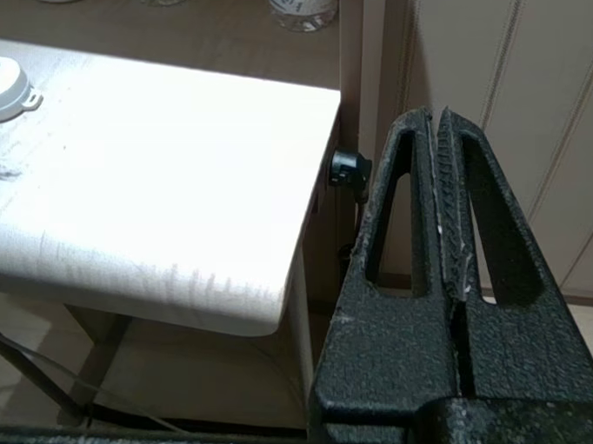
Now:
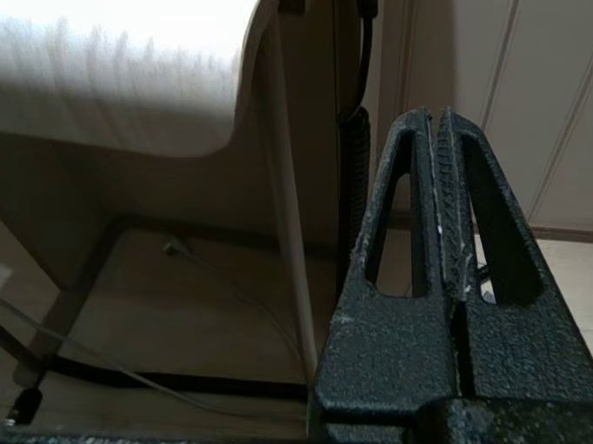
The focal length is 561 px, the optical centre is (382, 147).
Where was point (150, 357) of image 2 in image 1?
[173, 404]
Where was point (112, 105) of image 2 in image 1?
[202, 311]
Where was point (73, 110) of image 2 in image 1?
[176, 310]
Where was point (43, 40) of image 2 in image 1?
[161, 273]
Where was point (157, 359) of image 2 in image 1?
[179, 405]
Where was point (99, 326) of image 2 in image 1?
[128, 375]
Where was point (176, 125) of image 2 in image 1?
[241, 323]
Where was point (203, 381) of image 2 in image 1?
[218, 425]
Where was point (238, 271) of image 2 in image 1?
hidden
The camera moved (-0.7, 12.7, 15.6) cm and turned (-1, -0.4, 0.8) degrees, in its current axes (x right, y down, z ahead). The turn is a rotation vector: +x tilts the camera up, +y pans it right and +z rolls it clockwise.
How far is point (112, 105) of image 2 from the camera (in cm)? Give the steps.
Same point in image 1: (202, 311)
Lens distortion: small
Corrected for the turn = (202, 311) rotated by (1, 0.4, -0.8) degrees = (209, 303)
Parallax in y = 303 − 105 = 198 px
Pixels from centre = 303 − 147 = 156 px
Depth = (focal length × move down − pixels from centre × move ahead) / parallax = (561 × 12.7 − 156 × 15.6) / 198 = (7124.7 − 2433.6) / 198 = 4691.1 / 198 = 23.7 cm
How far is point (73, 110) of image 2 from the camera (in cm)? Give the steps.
Same point in image 1: (176, 310)
Lens distortion: small
Corrected for the turn = (176, 310) rotated by (1, 0.4, -0.8) degrees = (184, 302)
Parallax in y = 302 − 110 = 192 px
Pixels from centre = 302 − 147 = 155 px
Depth = (focal length × move down − pixels from centre × move ahead) / parallax = (561 × 12.7 − 155 × 15.6) / 192 = (7124.7 − 2418) / 192 = 4706.7 / 192 = 24.5 cm
